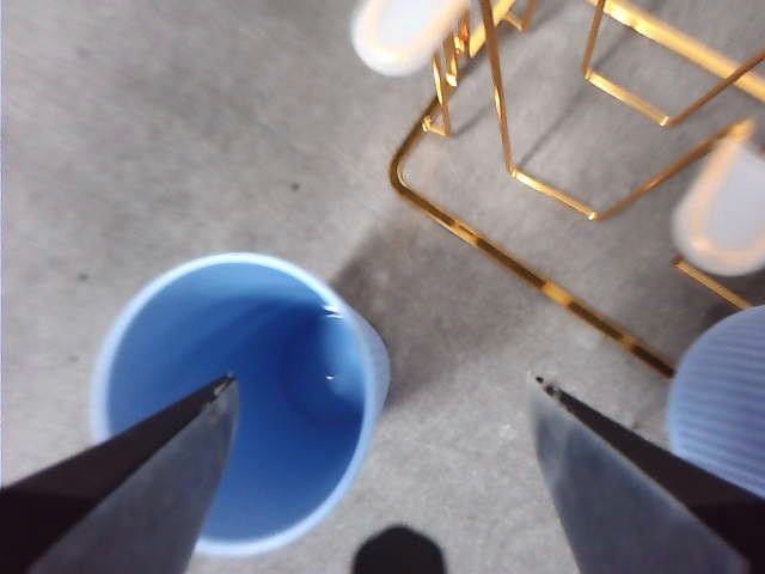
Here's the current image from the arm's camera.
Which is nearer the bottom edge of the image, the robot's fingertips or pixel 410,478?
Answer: Pixel 410,478
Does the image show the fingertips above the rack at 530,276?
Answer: Nope
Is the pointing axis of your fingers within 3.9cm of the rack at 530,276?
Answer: Nope
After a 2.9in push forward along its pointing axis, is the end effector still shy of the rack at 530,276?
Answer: Yep
